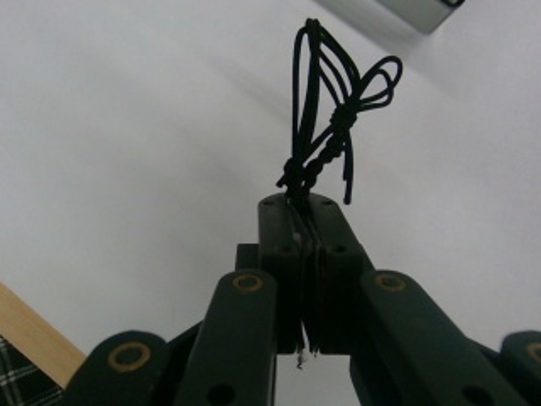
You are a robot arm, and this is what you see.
Q: Distance of the spot at pixel (x=168, y=148) from camera < 7.7 cm?
A: No
Q: What's the z-distance of the spot at pixel (x=32, y=329) from the camera (centimetres)? Leave out the unit.
A: 21.9
Q: Estimate the distance between the camera and the spot at pixel (x=58, y=266). I need it in centimetres. Leave out the unit.
A: 21.1
Q: From the viewpoint of this shot, is the spot at pixel (x=196, y=207) under 40 cm away?
A: Yes
Q: Please tell me the depth of the spot at pixel (x=437, y=43) as seen from the camera. I need it in centimetres. Leave out the unit.
A: 16.8
